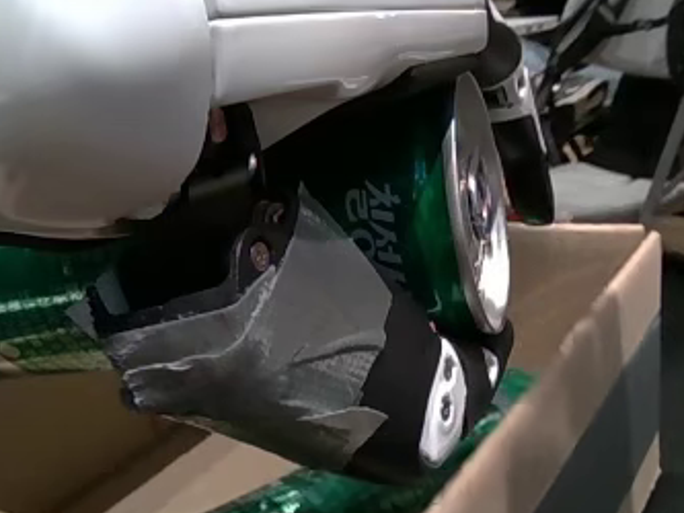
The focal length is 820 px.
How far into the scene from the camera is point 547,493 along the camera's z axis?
7.06 inches

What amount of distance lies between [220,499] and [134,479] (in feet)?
0.14

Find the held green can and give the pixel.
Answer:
(397, 234)

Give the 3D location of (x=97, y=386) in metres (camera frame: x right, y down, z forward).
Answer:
(-0.098, 0.053, 0.330)

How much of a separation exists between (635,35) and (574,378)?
1725 millimetres

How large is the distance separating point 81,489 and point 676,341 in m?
0.27

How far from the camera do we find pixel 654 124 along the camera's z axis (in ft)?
5.83

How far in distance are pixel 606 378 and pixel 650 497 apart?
88mm

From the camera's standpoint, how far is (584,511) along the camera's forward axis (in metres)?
0.20

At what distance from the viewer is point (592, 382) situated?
7.97 inches

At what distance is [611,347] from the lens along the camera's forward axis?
0.22m

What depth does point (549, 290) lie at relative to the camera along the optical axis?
0.929ft

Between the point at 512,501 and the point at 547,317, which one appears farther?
the point at 547,317

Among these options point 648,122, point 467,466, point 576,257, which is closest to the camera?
point 467,466

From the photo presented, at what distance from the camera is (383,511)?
0.700ft

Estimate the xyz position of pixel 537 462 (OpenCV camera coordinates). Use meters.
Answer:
(0.042, 0.045, 0.171)

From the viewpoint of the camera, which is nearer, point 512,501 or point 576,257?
point 512,501

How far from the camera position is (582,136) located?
2.01 m
